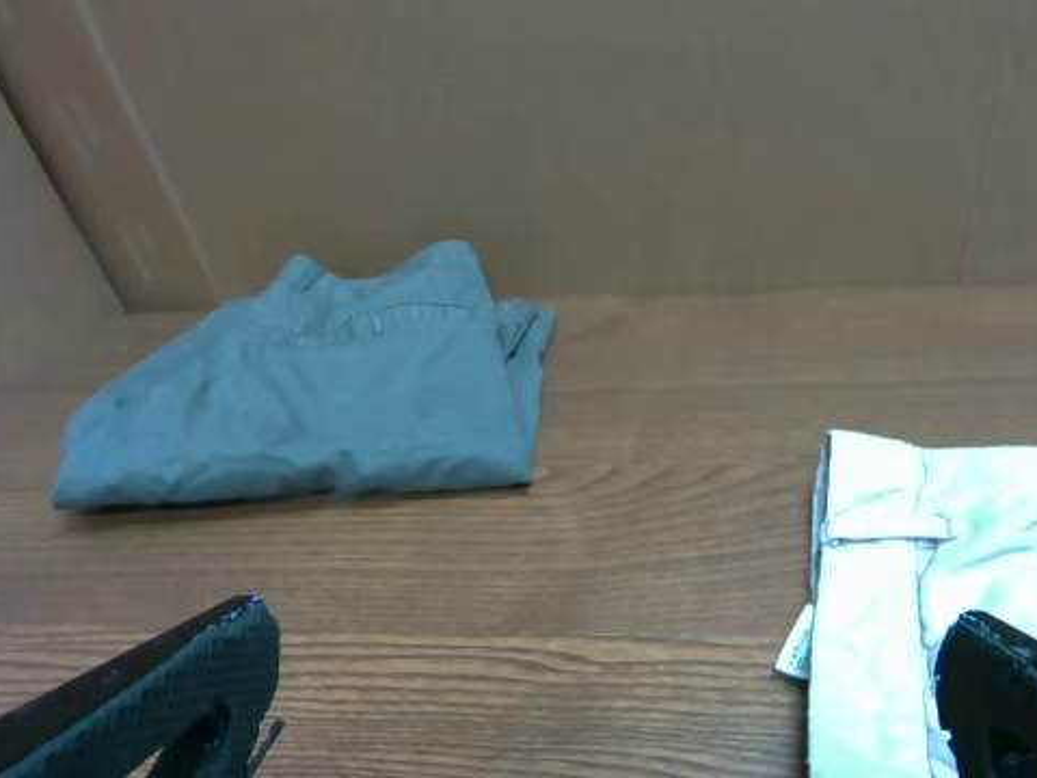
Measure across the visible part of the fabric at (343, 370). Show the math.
Actual size ≈ 27.6 cm
Edges: (113, 383), (540, 360)
Size in pixels = √((540 − 113)² + (383 − 360)²) = 428 px
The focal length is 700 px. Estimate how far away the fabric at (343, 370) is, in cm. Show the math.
Distance = focal length × actual size / size in pixels = 700 × 27.6 / 428 = 45.1 cm
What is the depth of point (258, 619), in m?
0.09
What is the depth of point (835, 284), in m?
0.59
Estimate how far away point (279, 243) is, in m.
0.61
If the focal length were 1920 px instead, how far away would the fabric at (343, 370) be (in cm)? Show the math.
Distance = focal length × actual size / size in pixels = 1920 × 27.6 / 428 = 123.8 cm
